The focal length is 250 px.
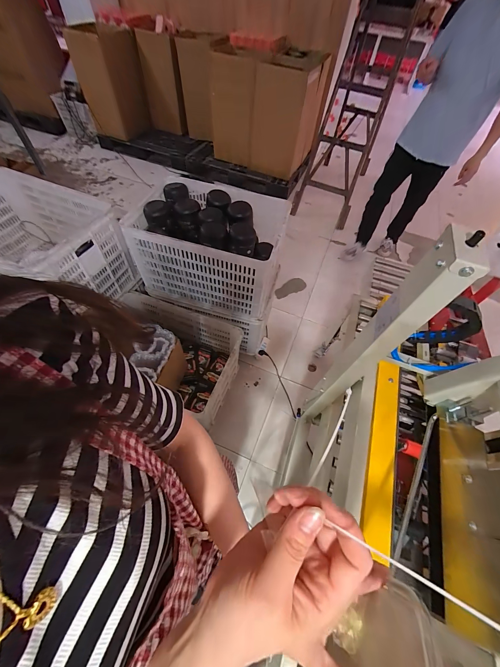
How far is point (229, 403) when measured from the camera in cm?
142.4

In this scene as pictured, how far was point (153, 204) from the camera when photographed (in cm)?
101.0

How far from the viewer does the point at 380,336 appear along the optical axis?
540 mm

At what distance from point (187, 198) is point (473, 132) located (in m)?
1.552

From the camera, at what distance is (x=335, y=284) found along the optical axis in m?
1.821

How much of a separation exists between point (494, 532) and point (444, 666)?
46.9cm

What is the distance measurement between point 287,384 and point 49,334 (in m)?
1.389

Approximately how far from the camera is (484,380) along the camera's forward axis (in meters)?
0.556

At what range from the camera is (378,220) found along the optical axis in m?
1.820

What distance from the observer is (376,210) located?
5.693ft

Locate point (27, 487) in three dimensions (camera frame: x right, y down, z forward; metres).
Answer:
(-0.123, 0.085, 0.136)

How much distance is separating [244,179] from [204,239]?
179.3 centimetres

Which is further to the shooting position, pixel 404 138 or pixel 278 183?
pixel 278 183

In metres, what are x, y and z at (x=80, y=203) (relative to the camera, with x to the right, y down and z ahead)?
(-0.712, -0.547, 1.039)

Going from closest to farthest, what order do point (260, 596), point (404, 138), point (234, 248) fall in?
point (260, 596)
point (234, 248)
point (404, 138)

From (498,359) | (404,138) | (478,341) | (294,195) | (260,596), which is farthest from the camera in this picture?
(294,195)

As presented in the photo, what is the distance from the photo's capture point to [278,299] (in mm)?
1835

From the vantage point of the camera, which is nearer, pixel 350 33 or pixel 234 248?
pixel 234 248

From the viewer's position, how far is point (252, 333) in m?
1.232

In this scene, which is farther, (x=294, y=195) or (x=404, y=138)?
(x=294, y=195)

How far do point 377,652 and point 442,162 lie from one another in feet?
6.671

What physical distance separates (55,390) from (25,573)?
98 mm

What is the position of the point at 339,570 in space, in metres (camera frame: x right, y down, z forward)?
(0.057, 0.151, 0.157)
